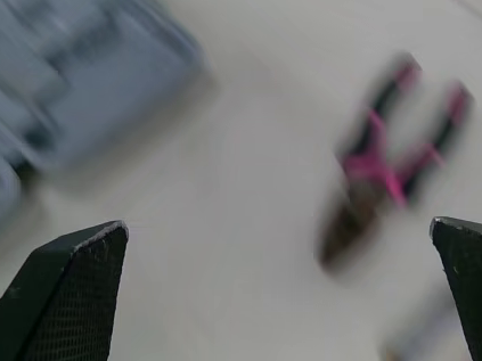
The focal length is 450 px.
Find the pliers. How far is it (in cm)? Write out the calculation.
Location: (373, 180)
Endpoints: (348, 150), (416, 189)
Span in the image = √((416 - 348)² + (189 - 150)²) = 78 px
Real span ≈ 4.5 cm
Distance = focal length × real span / span in the image = 450 × 4.5 / 78 = 26.0 cm
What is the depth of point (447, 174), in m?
0.26
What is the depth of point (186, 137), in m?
0.26
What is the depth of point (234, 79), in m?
0.28
